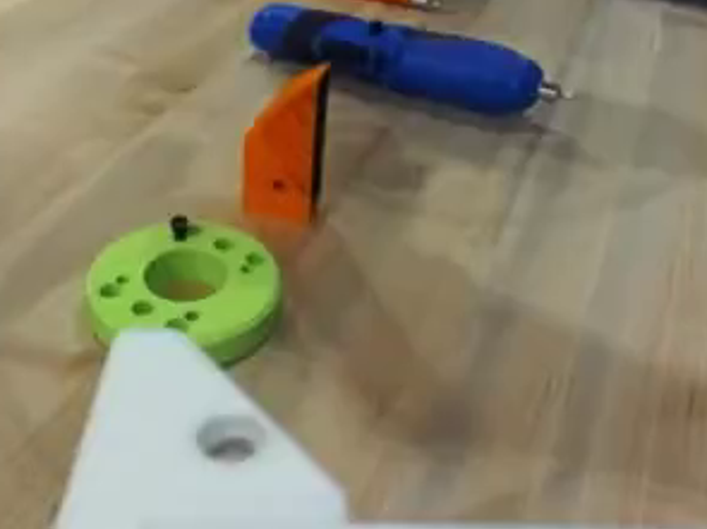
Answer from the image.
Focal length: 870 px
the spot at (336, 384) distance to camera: 15.2 inches.
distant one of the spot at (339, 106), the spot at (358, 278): The spot at (339, 106).
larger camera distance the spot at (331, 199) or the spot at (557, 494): The spot at (331, 199).
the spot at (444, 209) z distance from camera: 19.5 inches.
